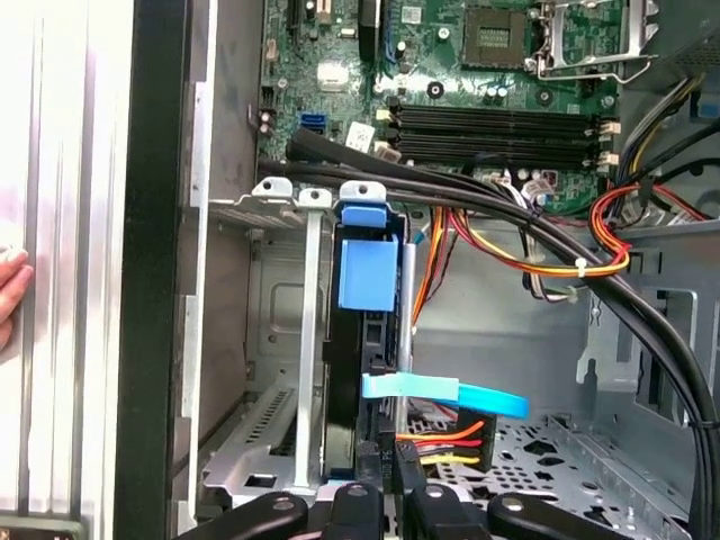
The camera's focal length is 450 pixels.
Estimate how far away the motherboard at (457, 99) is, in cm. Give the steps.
Physical size ≈ 24.4 cm
Edge pixels: (261, 83), (614, 113)
Size in the image = √((614 − 261)² + (113 − 83)²) = 354 px
Distance from the camera = focal length × physical size ÷ size in the image = 450 × 24.4 ÷ 354 = 31.0 cm
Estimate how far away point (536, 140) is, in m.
0.303
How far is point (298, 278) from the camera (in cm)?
32.6
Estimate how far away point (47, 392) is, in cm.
33.5
